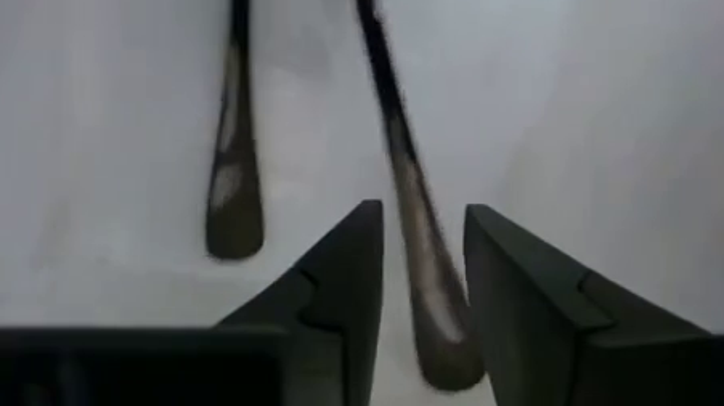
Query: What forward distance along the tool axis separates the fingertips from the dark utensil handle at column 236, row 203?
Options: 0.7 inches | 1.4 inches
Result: 1.4 inches
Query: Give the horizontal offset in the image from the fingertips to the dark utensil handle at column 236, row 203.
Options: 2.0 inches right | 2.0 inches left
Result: 2.0 inches left
